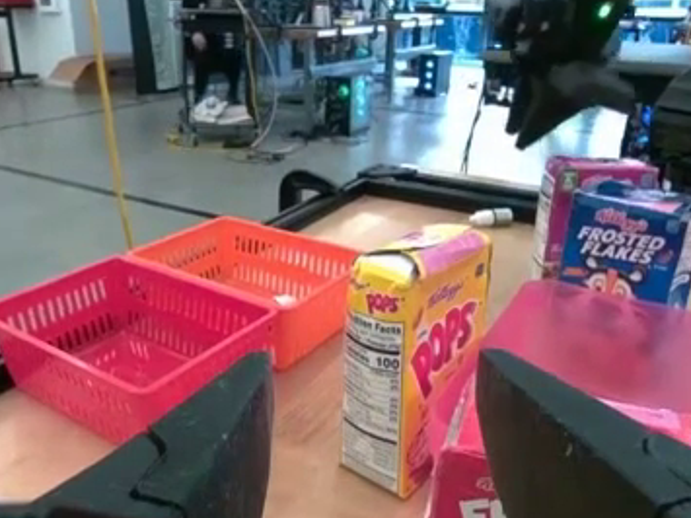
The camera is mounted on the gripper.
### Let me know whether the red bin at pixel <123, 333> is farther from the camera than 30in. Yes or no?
No.

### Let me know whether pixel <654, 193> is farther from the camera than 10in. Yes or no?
Yes.

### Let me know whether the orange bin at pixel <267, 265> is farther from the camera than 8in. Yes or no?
Yes.

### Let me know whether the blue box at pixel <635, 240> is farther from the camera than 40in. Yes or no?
No.

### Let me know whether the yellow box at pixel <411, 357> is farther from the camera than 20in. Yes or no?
No.

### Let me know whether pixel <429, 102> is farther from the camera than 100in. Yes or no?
Yes.

